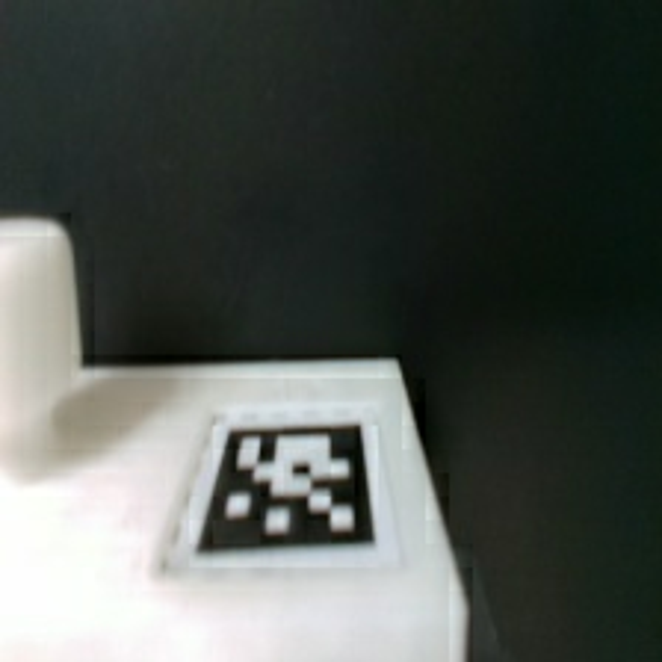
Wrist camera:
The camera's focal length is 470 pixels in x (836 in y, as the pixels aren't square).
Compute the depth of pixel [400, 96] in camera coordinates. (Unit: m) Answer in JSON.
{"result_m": 0.081}
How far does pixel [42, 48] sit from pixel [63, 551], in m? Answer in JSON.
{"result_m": 0.052}
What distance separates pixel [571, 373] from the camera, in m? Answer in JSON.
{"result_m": 0.090}
